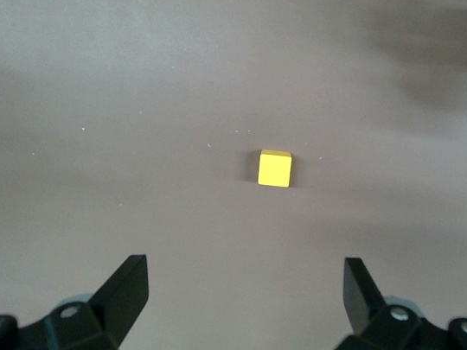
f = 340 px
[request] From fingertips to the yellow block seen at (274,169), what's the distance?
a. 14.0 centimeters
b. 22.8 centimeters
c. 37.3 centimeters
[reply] c
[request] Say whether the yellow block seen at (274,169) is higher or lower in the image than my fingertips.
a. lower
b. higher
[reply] b
